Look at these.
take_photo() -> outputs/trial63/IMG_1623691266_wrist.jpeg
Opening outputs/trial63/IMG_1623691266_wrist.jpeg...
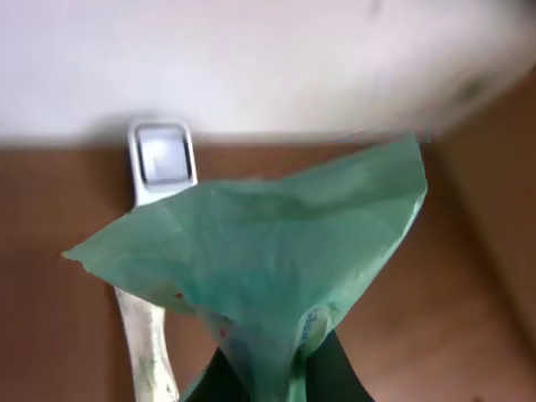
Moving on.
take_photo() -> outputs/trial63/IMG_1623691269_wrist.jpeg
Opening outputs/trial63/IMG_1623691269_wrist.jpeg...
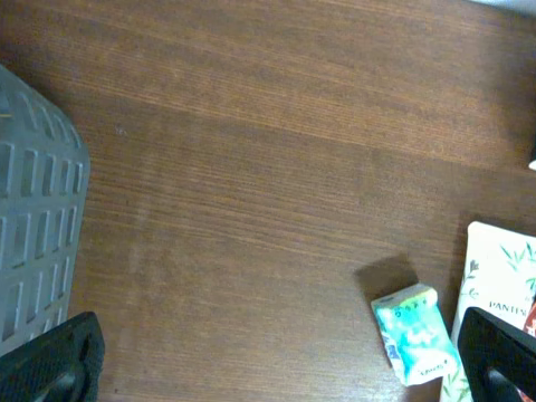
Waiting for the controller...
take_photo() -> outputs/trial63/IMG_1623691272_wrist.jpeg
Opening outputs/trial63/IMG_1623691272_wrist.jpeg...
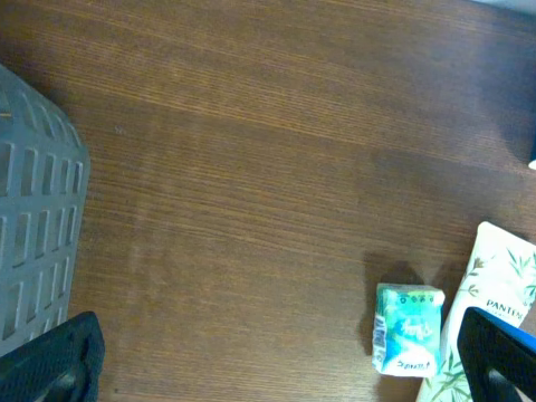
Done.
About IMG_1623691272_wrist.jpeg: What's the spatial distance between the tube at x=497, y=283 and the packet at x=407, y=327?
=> 90 millimetres.
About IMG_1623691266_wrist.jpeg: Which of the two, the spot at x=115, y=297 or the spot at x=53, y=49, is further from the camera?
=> The spot at x=115, y=297.
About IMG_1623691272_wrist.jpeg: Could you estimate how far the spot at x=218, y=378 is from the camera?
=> 320 millimetres.
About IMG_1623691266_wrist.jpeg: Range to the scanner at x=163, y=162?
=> 515 millimetres.
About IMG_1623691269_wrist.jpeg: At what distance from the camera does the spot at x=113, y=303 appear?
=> 314 millimetres.
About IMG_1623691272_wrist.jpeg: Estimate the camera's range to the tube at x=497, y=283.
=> 301 millimetres.
